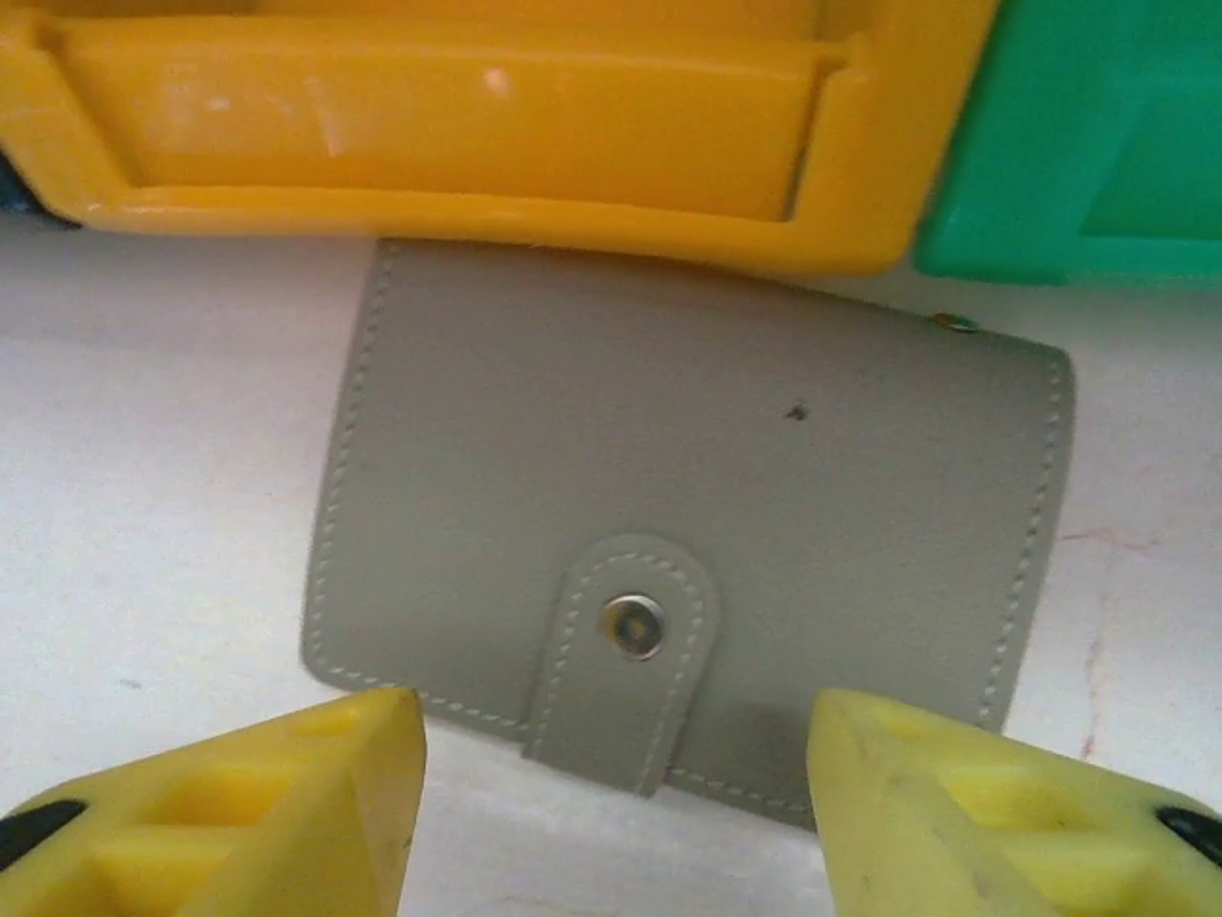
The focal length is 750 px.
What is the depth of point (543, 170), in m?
0.095
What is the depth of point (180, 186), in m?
0.102
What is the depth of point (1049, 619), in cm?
12.2
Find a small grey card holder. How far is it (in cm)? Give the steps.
Location: (642, 505)
Edges: (331, 457), (1032, 608)
Span in pixels = √((1032 − 331)² + (608 − 457)²) = 717 px
Physical span ≈ 11.3 cm
Distance = focal length × physical span ÷ span in pixels = 750 × 11.3 ÷ 717 = 11.8 cm
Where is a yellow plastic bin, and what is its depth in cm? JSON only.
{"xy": [757, 134], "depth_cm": 8.7}
